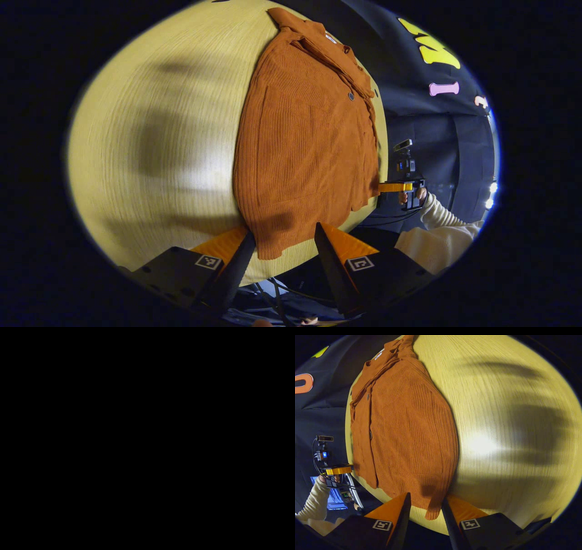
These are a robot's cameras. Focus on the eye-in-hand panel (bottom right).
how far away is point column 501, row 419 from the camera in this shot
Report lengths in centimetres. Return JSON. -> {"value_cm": 9.2}
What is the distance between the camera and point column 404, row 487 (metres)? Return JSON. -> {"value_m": 0.171}
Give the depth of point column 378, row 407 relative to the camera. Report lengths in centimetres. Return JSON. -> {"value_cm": 20.3}
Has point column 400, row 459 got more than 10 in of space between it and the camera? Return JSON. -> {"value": false}
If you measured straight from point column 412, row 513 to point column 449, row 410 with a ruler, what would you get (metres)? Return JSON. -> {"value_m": 0.232}
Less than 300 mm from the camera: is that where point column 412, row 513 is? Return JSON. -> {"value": true}
